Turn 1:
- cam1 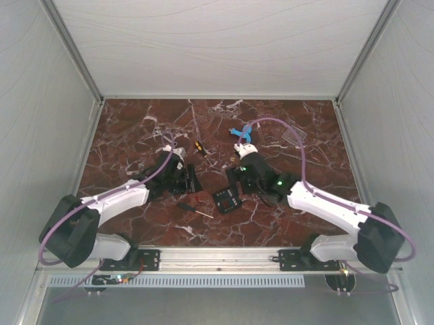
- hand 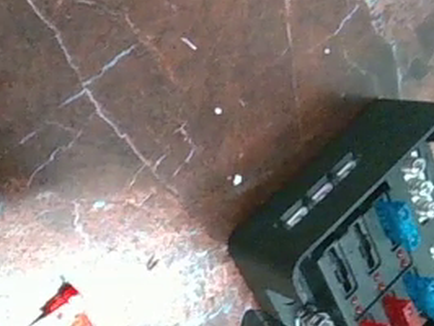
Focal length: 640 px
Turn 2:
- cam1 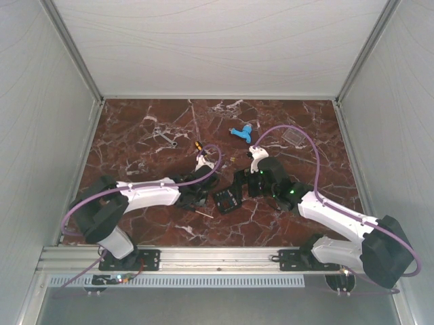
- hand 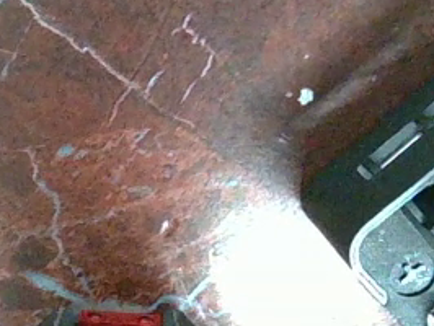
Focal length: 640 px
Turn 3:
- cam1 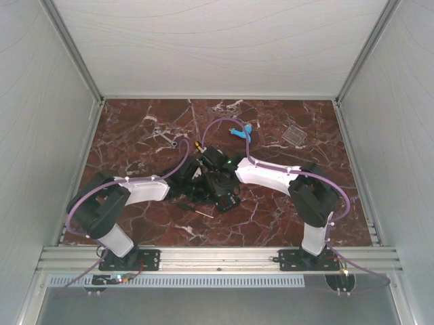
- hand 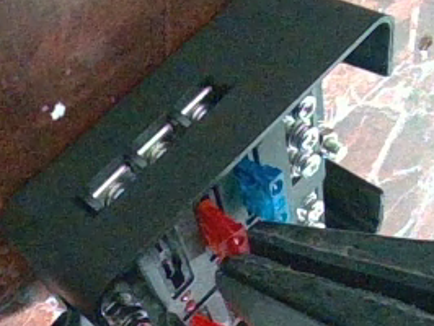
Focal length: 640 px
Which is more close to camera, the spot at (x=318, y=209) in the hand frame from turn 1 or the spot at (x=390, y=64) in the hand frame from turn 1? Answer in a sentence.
Comparing the spot at (x=318, y=209) in the hand frame from turn 1 with the spot at (x=390, y=64) in the hand frame from turn 1, the nearer to the camera is the spot at (x=318, y=209) in the hand frame from turn 1.
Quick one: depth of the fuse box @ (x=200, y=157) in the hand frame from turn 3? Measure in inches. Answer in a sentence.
The fuse box @ (x=200, y=157) in the hand frame from turn 3 appears at a camera distance of 4.8 in.
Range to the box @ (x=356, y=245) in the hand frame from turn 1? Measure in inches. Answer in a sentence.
In camera coordinates, the box @ (x=356, y=245) in the hand frame from turn 1 has a depth of 8.8 in.
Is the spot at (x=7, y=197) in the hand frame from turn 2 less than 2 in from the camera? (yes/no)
No
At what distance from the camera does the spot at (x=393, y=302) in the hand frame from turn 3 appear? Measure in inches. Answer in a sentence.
Seen from the camera, the spot at (x=393, y=302) in the hand frame from turn 3 lies at a depth of 4.1 in.
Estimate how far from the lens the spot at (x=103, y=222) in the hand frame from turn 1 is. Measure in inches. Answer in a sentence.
The distance from the camera to the spot at (x=103, y=222) in the hand frame from turn 1 is 7.5 in.
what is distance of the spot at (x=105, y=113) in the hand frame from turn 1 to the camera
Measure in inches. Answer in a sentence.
The distance from the camera to the spot at (x=105, y=113) in the hand frame from turn 1 is 7.3 in.
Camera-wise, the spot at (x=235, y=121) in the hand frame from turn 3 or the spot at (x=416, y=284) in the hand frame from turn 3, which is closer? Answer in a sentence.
Comparing the spot at (x=235, y=121) in the hand frame from turn 3 with the spot at (x=416, y=284) in the hand frame from turn 3, the nearer to the camera is the spot at (x=416, y=284) in the hand frame from turn 3.
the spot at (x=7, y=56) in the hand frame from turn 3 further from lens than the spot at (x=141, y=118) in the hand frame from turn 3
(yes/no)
No
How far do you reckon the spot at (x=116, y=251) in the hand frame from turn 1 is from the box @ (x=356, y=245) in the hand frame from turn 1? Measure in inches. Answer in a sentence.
The distance of the spot at (x=116, y=251) in the hand frame from turn 1 from the box @ (x=356, y=245) in the hand frame from turn 1 is about 3.3 in.
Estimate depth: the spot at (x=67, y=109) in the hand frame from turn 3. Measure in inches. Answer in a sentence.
The picture puts the spot at (x=67, y=109) in the hand frame from turn 3 at a depth of 5.0 in.
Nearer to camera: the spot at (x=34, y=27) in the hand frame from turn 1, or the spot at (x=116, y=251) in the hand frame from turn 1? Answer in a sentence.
Of the spot at (x=34, y=27) in the hand frame from turn 1 and the spot at (x=116, y=251) in the hand frame from turn 1, nearest the camera position is the spot at (x=34, y=27) in the hand frame from turn 1.
